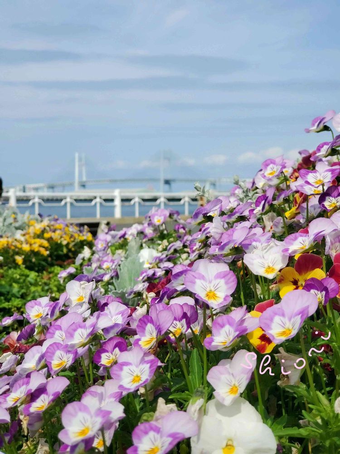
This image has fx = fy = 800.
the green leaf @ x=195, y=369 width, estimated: 1 cm
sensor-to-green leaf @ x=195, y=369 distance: 61 cm
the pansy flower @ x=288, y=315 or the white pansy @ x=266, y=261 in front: the pansy flower
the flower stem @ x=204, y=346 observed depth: 63 cm
